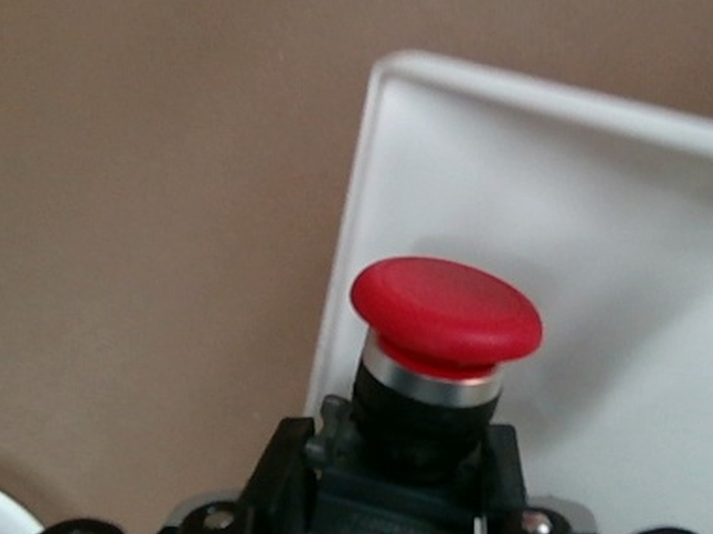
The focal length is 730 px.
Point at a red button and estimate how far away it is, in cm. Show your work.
Position in the image: (446, 320)
Endpoints: (364, 318), (538, 318)
Apparent span = 538 - 364 = 174 px
Physical span ~ 3.4 cm
Depth = focal length * physical span / apparent span = 730 * 3.4 / 174 = 14.3 cm
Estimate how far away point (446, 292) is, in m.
0.144
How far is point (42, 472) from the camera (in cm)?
37.8
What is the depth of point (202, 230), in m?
0.345
